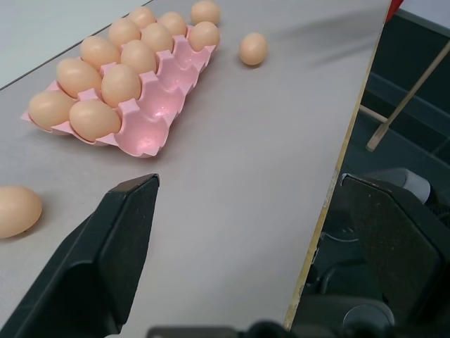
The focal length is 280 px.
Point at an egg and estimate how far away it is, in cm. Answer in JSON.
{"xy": [21, 204], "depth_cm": 19.7}
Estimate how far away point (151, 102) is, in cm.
28.8
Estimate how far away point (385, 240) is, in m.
0.078
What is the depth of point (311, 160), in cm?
28.5
